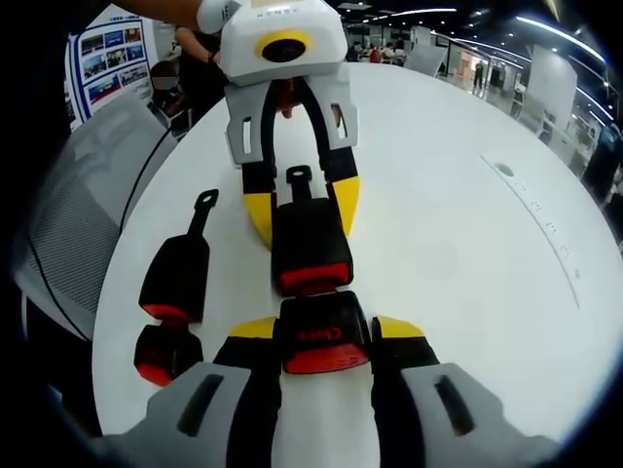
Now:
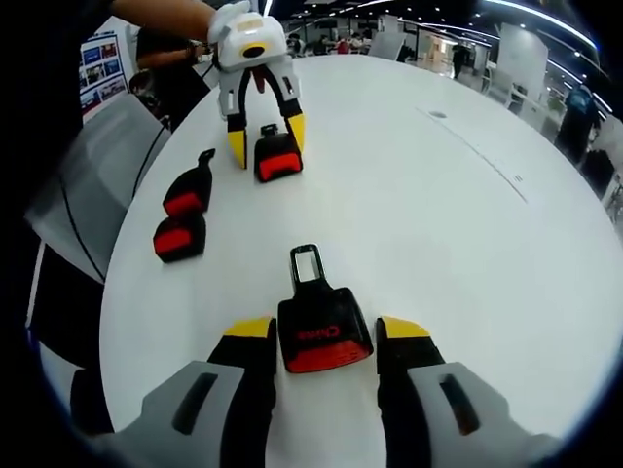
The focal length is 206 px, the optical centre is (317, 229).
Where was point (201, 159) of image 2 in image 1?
[197, 207]
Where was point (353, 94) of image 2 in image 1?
[406, 121]
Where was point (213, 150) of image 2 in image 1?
[216, 193]
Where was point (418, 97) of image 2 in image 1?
[476, 135]
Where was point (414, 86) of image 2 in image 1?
[467, 116]
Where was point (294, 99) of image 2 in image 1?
[347, 149]
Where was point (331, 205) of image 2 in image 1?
hidden
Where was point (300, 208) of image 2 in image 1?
hidden
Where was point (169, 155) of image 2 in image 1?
[169, 177]
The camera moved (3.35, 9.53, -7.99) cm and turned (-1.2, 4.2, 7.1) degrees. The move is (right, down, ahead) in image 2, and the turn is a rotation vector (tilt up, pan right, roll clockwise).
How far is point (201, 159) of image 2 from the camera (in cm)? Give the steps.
Same point in image 1: (197, 207)
Lens distortion: too large to triangulate
Depth ≈ 27.5 cm
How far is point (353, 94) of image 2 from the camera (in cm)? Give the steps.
Same point in image 1: (406, 121)
Lens distortion: too large to triangulate
Depth ≈ 42.5 cm
